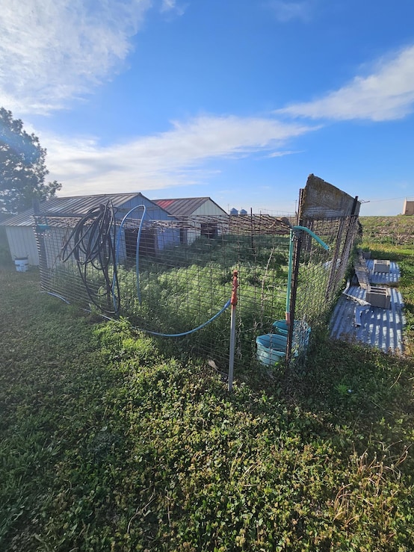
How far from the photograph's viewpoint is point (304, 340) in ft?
11.4

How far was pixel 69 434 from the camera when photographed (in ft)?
8.71

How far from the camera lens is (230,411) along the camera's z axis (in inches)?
108

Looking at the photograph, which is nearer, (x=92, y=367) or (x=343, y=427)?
(x=343, y=427)

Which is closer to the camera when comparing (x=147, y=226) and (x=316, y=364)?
(x=316, y=364)

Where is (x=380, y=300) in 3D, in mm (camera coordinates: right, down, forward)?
(3701, 516, 5293)

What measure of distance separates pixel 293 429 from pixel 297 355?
96 centimetres

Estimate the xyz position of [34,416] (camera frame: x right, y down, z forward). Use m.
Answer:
(-1.89, 1.53, 2.89)

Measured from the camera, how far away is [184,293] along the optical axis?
4437mm

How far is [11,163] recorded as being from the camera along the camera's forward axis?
56.6ft

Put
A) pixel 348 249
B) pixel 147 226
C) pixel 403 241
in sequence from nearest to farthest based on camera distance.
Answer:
1. pixel 147 226
2. pixel 348 249
3. pixel 403 241

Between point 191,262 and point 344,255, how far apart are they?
414 cm

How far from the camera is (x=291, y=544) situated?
1.67 meters

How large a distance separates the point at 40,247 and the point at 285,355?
652 centimetres

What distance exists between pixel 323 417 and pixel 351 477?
60cm

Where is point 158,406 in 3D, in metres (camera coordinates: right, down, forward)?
(-0.54, 1.46, 2.90)

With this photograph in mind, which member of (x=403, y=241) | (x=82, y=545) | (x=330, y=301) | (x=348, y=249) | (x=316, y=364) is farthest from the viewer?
(x=403, y=241)

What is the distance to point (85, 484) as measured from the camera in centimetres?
215

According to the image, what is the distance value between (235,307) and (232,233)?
3.62 ft

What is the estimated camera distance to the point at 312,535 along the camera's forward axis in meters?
1.71

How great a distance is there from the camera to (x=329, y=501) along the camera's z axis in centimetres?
191

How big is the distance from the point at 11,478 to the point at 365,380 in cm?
380

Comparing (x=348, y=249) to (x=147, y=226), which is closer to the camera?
(x=147, y=226)
